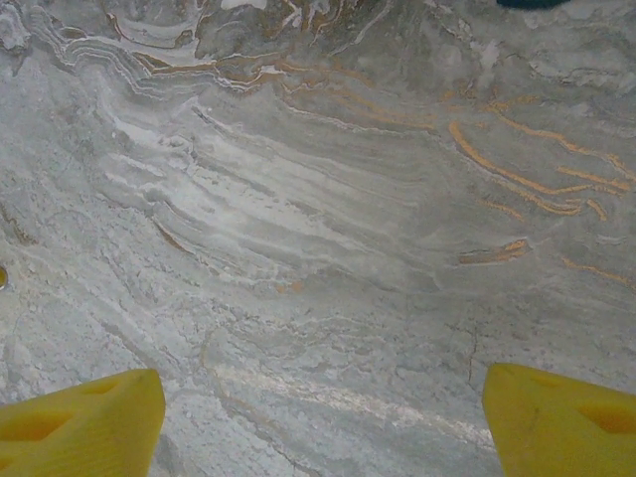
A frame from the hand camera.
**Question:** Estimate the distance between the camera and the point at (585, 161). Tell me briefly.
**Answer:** Around 0.130 metres.

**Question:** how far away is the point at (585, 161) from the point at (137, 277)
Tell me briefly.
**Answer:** roughly 0.190 metres

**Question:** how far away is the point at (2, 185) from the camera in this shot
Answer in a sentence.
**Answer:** I'd say 0.208 metres.

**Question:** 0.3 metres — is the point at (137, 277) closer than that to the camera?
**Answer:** yes

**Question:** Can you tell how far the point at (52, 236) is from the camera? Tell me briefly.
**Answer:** Maybe 0.199 metres.

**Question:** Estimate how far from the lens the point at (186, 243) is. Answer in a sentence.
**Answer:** I'd estimate 0.176 metres.

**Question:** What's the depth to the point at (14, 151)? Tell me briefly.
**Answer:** About 0.205 metres.

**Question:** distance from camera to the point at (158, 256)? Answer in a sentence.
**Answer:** That's 0.180 metres.

